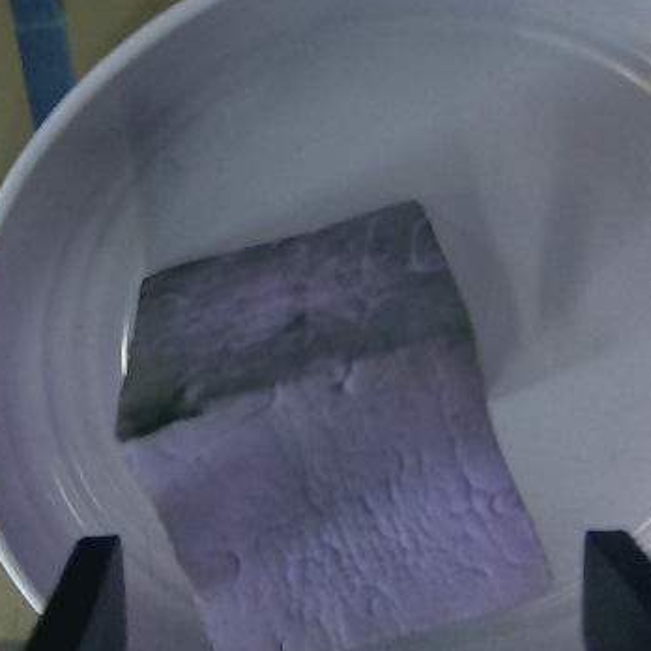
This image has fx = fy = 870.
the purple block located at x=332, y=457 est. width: 5.6 centimetres
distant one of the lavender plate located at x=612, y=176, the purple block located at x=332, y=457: the lavender plate
